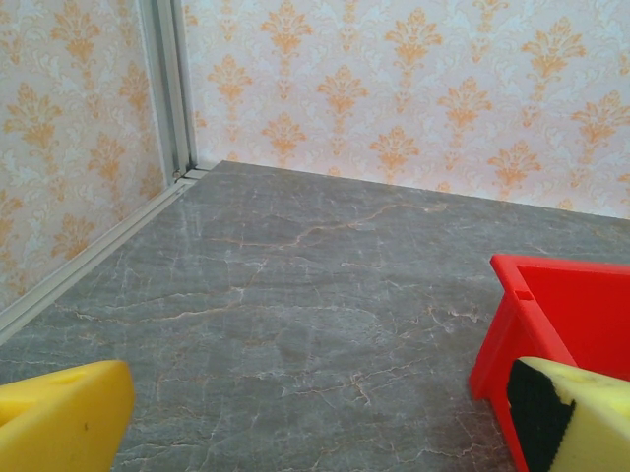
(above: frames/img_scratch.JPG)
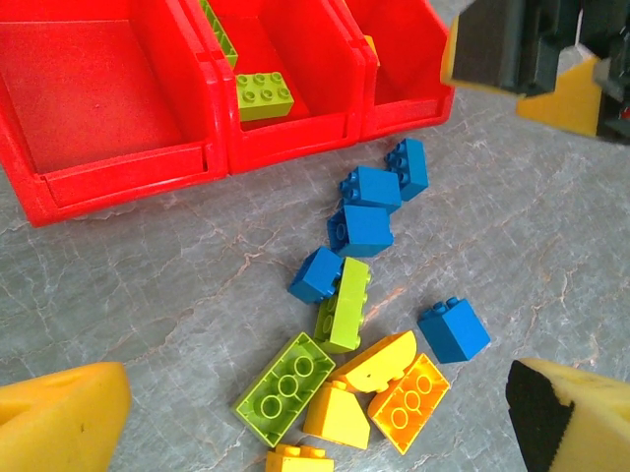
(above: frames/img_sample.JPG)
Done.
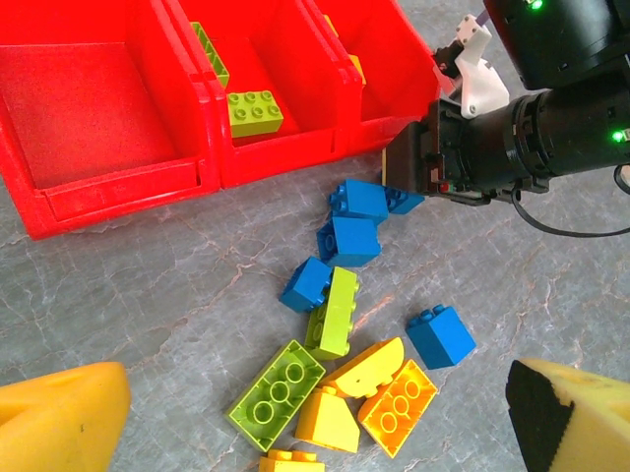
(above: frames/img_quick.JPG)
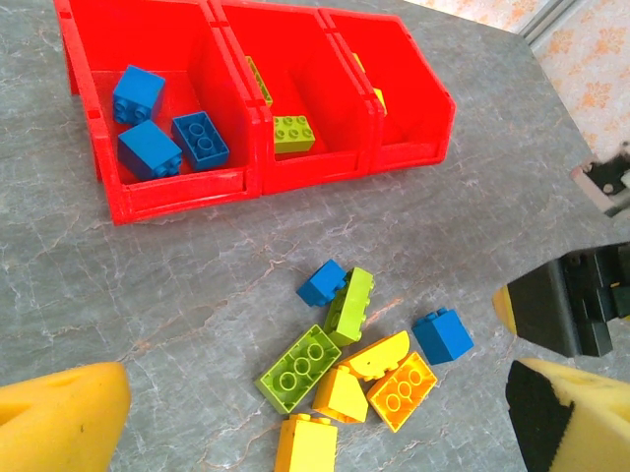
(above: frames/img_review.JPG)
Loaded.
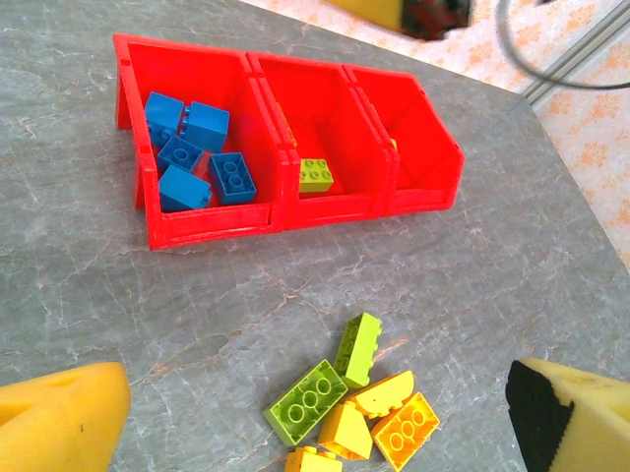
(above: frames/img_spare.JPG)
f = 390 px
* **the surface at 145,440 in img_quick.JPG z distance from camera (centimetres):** 22.6
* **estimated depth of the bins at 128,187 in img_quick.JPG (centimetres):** 24.1
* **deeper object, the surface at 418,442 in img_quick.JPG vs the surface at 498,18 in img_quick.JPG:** surface at 418,442 in img_quick.JPG
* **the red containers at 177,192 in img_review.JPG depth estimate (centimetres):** 29.3
